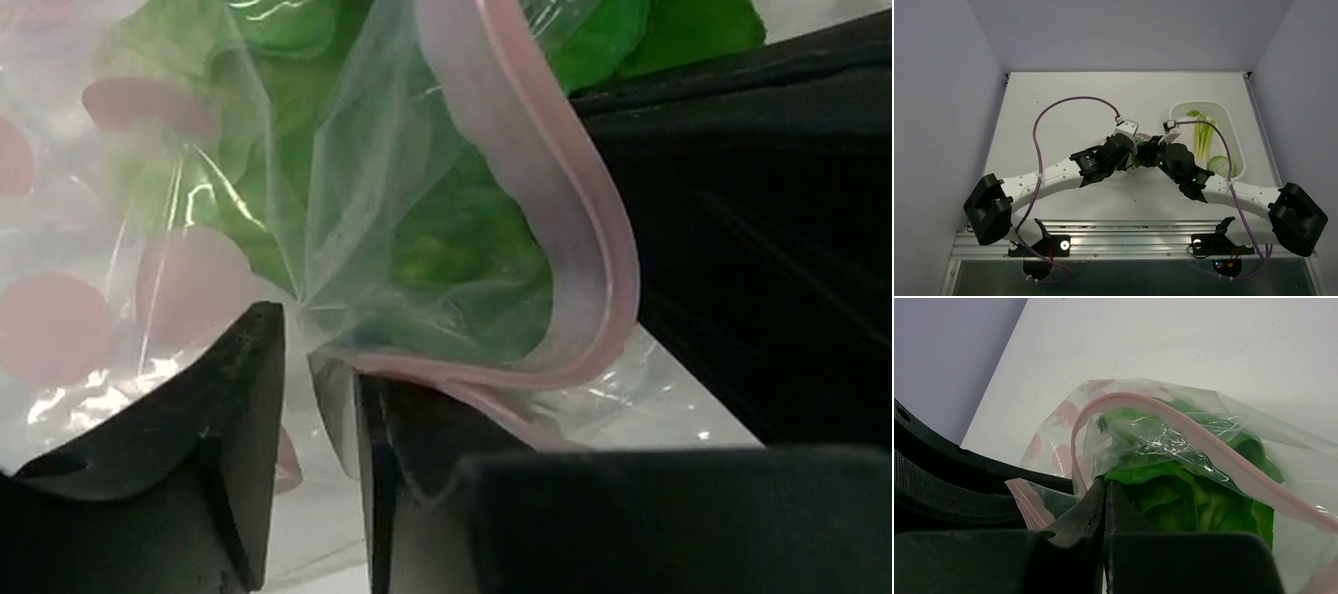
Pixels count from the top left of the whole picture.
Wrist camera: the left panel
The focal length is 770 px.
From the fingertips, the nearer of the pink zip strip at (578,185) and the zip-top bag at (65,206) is the pink zip strip.
